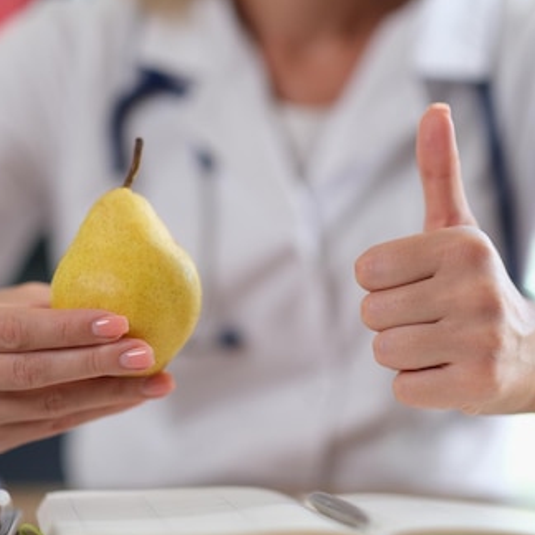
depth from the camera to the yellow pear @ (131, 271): 0.749 m.
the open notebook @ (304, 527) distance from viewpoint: 0.649 m.
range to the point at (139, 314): 0.748 m.
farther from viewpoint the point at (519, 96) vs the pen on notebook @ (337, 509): The point at (519, 96).
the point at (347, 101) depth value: 1.121 m.
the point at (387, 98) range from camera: 1.120 m.
